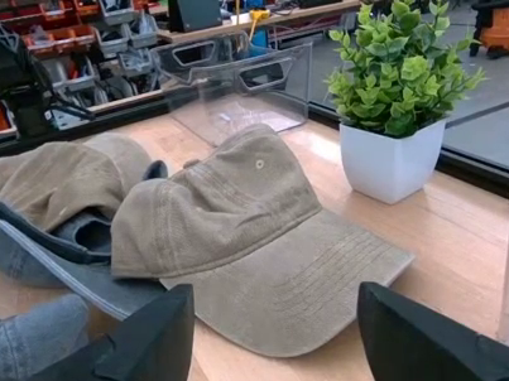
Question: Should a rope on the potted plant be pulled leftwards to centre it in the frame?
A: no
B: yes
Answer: B

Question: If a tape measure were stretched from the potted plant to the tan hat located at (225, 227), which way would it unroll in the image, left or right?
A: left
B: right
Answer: A

